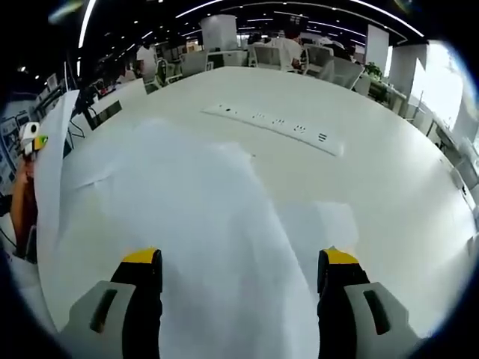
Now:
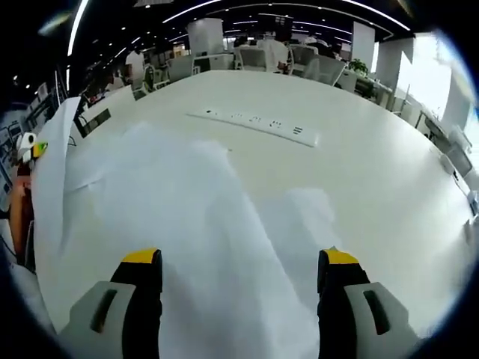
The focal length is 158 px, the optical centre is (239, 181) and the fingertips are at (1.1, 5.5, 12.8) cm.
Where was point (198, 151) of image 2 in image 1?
[216, 153]
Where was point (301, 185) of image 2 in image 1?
[325, 195]
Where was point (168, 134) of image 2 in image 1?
[182, 132]
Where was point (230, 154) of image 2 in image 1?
[253, 160]
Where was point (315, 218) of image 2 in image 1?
[338, 229]
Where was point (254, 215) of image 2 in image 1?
[278, 224]
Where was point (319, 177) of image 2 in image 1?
[343, 189]
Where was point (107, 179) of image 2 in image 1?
[115, 175]
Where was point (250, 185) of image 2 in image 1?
[273, 191]
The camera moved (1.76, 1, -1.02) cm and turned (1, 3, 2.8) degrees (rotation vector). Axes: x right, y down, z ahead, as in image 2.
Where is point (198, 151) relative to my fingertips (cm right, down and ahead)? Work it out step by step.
In image 1: (216, 153)
Lens distortion: small
Without the rotation = (216, 153) rotated by (-1, -3, -2.8) degrees = (206, 157)
Parallax in x = 206 − 198 = 8 px, too small to triangulate
Depth ≈ 23.4 cm
Right of the camera ≈ -6.3 cm
Down from the camera ≈ -4.6 cm
From the fingertips = (right, down, depth) − fingertips = (-6.3, -4.6, 23.4) − (1.1, 5.5, 12.8) = (-7.4, -10.1, 10.6) cm
Would closing now pinch that exact spot? no
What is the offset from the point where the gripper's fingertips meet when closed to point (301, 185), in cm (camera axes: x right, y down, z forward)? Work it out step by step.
In image 1: (325, 195)
Lens distortion: too large to triangulate
Depth ≈ 18.0 cm
Right of the camera ≈ 7.4 cm
Down from the camera ≈ 0.5 cm
From the fingertips = (right, down, depth) − fingertips = (7.4, 0.5, 18.0) − (1.1, 5.5, 12.8) = (6.3, -5.0, 5.2) cm
Would closing now pinch that exact spot? no
